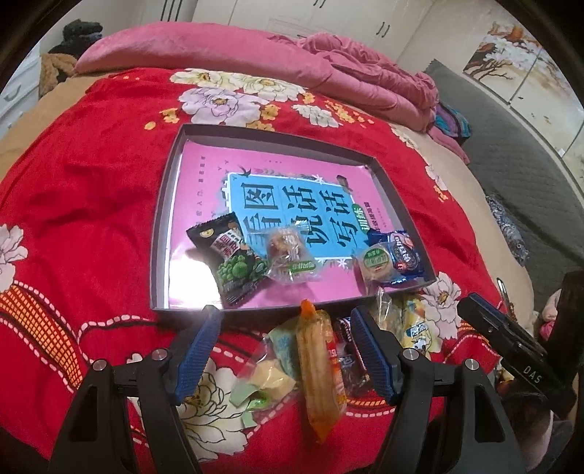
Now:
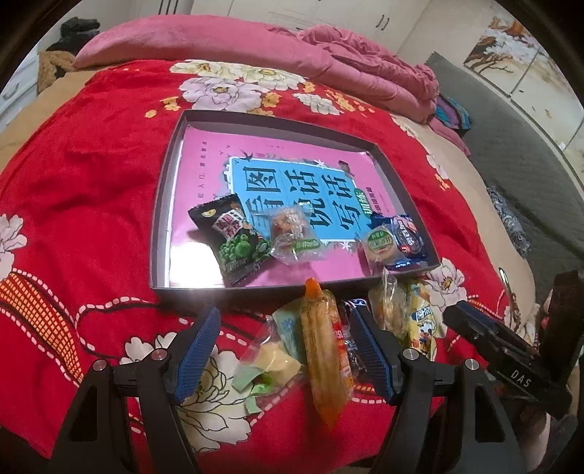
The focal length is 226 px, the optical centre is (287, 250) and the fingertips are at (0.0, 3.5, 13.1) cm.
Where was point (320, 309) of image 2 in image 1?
[314, 330]
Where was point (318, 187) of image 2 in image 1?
[316, 204]
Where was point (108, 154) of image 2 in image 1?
[106, 168]
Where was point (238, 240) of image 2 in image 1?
[235, 260]
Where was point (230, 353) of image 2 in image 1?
[228, 369]
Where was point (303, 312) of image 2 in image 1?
[299, 332]
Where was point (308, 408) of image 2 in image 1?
[303, 423]
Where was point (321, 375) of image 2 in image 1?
[315, 392]
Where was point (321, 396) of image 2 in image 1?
[315, 411]
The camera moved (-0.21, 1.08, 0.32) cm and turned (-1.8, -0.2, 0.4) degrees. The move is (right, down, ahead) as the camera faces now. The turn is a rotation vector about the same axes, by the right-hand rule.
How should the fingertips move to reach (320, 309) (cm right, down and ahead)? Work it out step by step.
Match in image 1: (314, 330)
Lens distortion: too large to triangulate
Estimated depth ≈ 14.7 cm
Right of the camera ≈ 2.2 cm
Down from the camera ≈ 4.0 cm
From the fingertips = (right, down, depth) - fingertips = (2.2, 4.0, 14.7) - (0.0, 3.5, 13.1) = (2.2, 0.5, 1.6) cm
If I closed now, would that point be between the fingertips? maybe
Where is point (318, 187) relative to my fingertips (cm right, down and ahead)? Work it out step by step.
Match in image 1: (316, 204)
Lens distortion: small
Without the rotation = (316, 204) rotated by (1.8, 0.2, -0.4) degrees = (317, 196)
Disparity in y = 196 - 187 = 9 px, too small to triangulate
Estimated depth ≈ 26.1 cm
Right of the camera ≈ 3.7 cm
Down from the camera ≈ -7.5 cm
From the fingertips = (right, down, depth) - fingertips = (3.7, -7.5, 26.1) - (0.0, 3.5, 13.1) = (3.7, -11.0, 13.0) cm
If I closed now, would that point be between the fingertips? no
